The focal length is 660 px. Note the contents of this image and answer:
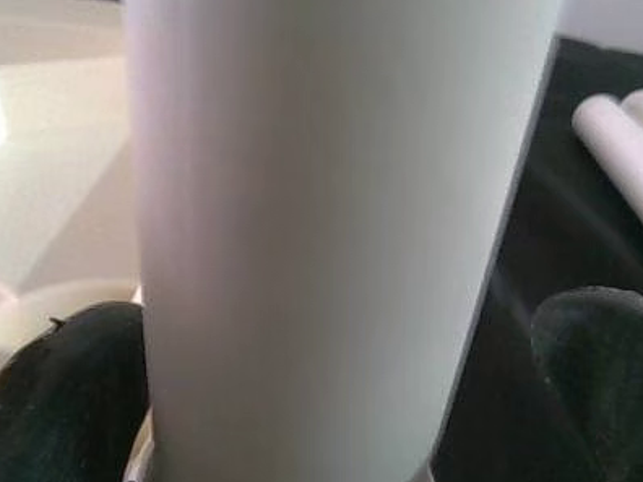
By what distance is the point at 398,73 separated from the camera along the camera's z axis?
0.157 feet

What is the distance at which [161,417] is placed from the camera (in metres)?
0.07

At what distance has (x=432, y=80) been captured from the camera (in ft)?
0.16

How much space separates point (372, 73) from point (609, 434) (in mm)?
56

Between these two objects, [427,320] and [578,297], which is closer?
[427,320]

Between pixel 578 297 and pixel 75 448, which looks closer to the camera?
pixel 75 448

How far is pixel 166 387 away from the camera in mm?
67

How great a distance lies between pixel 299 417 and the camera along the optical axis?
6.2cm

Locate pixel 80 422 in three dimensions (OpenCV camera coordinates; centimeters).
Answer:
(-2.6, 2.0, 6.9)

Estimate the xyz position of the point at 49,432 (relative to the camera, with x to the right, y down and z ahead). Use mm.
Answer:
(-28, 20, 66)

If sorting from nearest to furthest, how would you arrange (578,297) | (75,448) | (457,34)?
(457,34) → (75,448) → (578,297)

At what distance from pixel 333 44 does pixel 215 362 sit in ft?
0.10

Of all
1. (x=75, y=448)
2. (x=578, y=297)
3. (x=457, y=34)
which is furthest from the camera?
(x=578, y=297)

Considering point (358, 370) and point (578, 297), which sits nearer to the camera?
point (358, 370)

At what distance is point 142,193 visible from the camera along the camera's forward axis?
5.9cm

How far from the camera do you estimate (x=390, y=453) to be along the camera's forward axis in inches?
2.65

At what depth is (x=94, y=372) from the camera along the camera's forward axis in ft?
0.24

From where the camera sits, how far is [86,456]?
0.07 meters

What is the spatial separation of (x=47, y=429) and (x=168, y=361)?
0.58 inches

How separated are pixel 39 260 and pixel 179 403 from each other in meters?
0.22

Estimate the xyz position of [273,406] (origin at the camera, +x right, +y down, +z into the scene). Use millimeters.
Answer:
(-5, 16, 62)

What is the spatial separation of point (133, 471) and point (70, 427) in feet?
0.05
